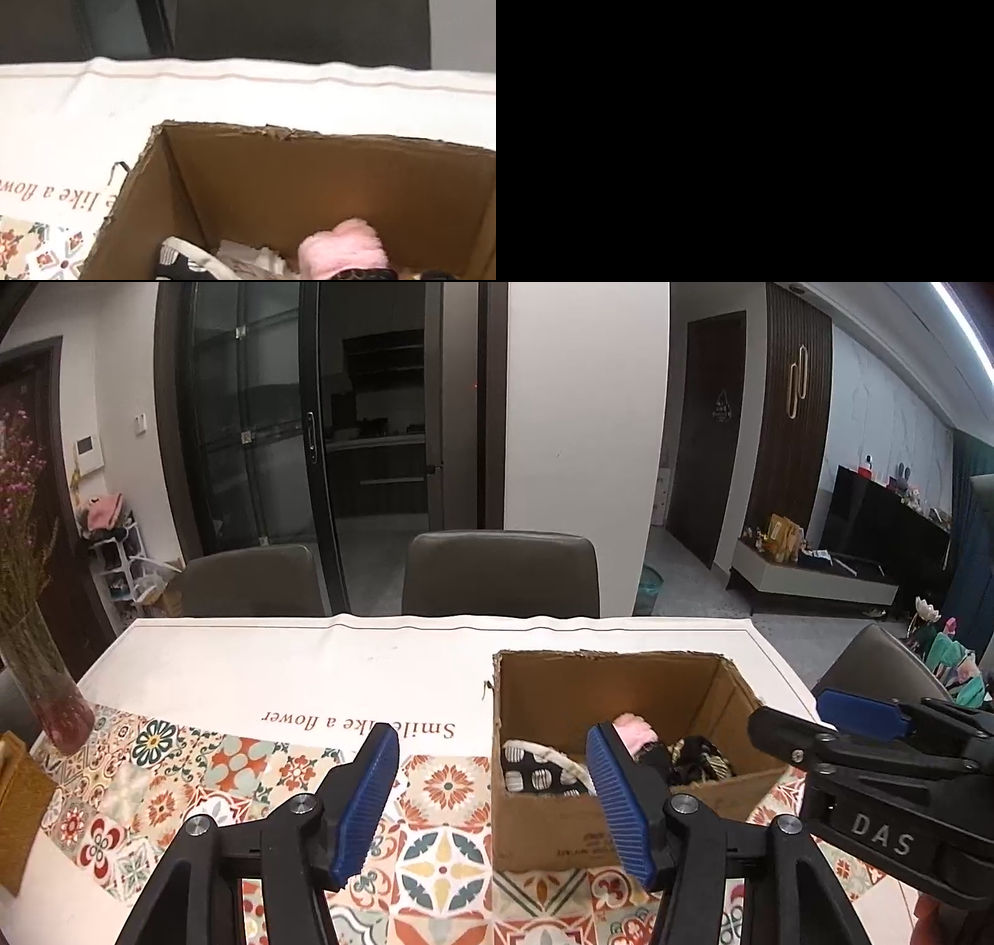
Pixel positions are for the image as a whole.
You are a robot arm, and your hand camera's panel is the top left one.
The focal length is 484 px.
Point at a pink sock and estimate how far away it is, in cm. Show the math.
Position in the image: (343, 250)
Edges: (297, 263), (379, 240)
Apparent span = sqrt((379 - 297)^2 + (263 - 240)^2) = 85 px
True span ≈ 5.8 cm
Depth = focal length * true span / apparent span = 484 * 5.8 / 85 = 33.0 cm
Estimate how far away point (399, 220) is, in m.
0.342
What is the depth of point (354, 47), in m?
0.664
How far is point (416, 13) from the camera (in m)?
0.634
